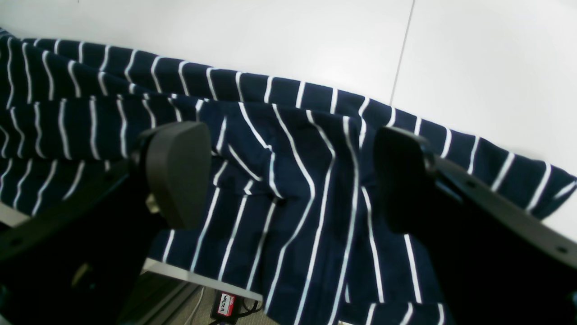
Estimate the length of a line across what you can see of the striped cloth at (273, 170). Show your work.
Physical span ≈ 19.3 cm
Edges: (247, 289), (293, 80)
Span in the image = √((293 - 247)² + (289 - 80)²) = 214 px
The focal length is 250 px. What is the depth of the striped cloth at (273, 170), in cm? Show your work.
Depth = focal length · physical span / span in the image = 250 · 19.3 / 214 = 22.5 cm
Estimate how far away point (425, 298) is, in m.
0.211
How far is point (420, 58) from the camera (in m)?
0.227
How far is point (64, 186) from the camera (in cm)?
23.8
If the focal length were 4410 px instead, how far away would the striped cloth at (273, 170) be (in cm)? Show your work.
Depth = focal length · physical span / span in the image = 4410 · 19.3 / 214 = 397.7 cm
